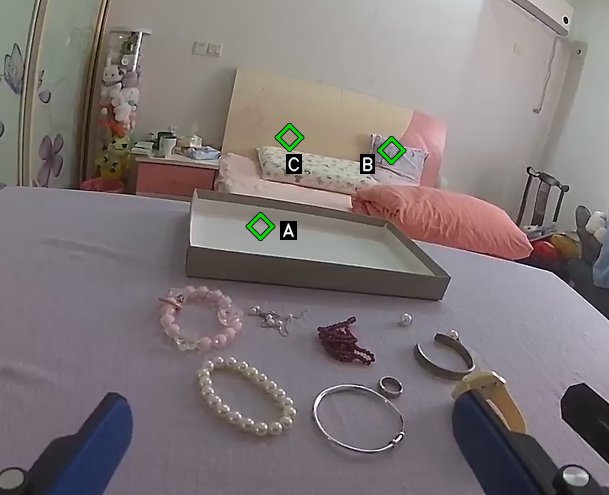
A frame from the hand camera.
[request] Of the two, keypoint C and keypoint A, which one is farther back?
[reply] Keypoint C
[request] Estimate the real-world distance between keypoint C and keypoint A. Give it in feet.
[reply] 6 feet
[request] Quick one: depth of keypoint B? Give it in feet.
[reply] 8 feet
